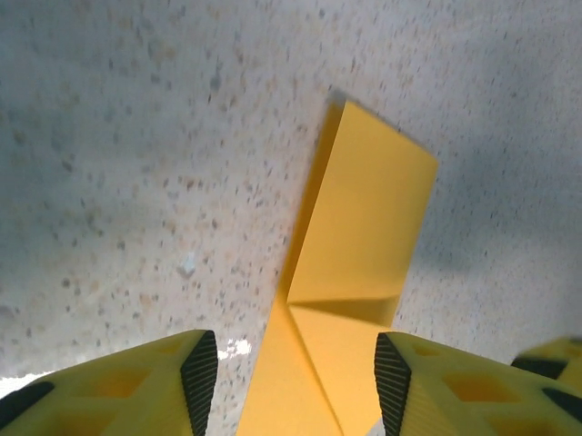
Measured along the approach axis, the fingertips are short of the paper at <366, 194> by 110 millimeters.
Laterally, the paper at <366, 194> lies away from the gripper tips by 38 millimeters to the right.
